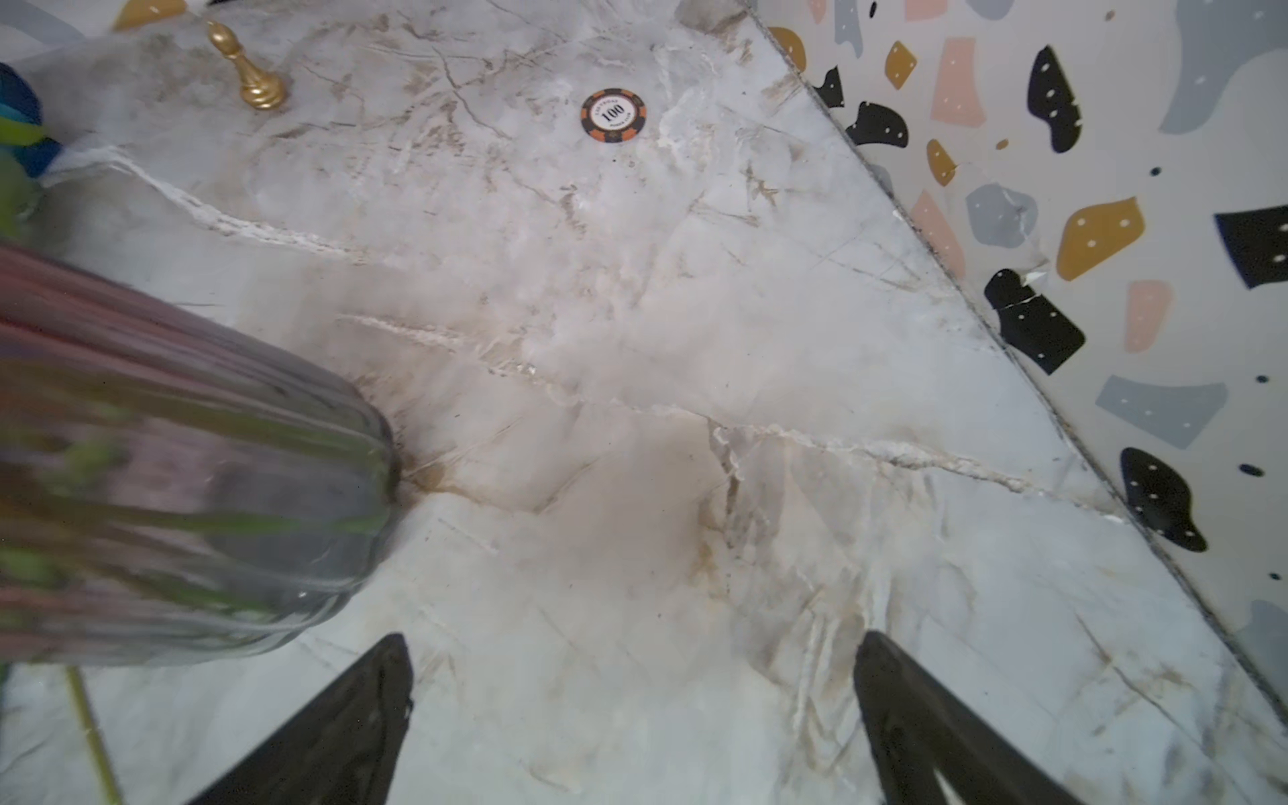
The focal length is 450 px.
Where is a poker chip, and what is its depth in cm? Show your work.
Pixel: (614, 107)
Opposite edges: (581, 115), (645, 115)
Apparent span = 645 − 581 = 64 px
Actual span ≈ 3.9 cm
Depth = focal length × actual span / apparent span = 450 × 3.9 / 64 = 27.4 cm
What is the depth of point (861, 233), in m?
0.241
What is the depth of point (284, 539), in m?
0.140
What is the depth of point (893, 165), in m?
0.298
